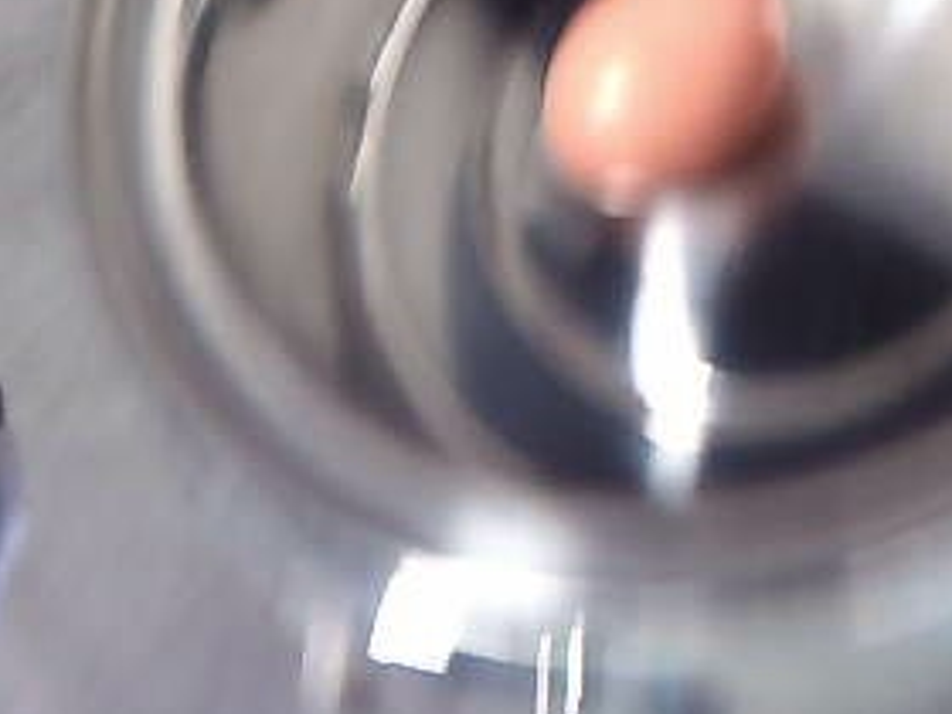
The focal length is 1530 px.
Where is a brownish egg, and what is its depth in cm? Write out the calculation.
Position in the image: (671, 66)
Edge pixels: (547, 131), (781, 14)
Size in pixels = √((781 - 547)² + (131 - 14)²) = 262 px
Physical size ≈ 5.4 cm
Distance = focal length · physical size / size in pixels = 1530 · 5.4 / 262 = 31.5 cm
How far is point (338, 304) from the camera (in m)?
0.33
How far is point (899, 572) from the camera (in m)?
0.21
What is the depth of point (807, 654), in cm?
22.3
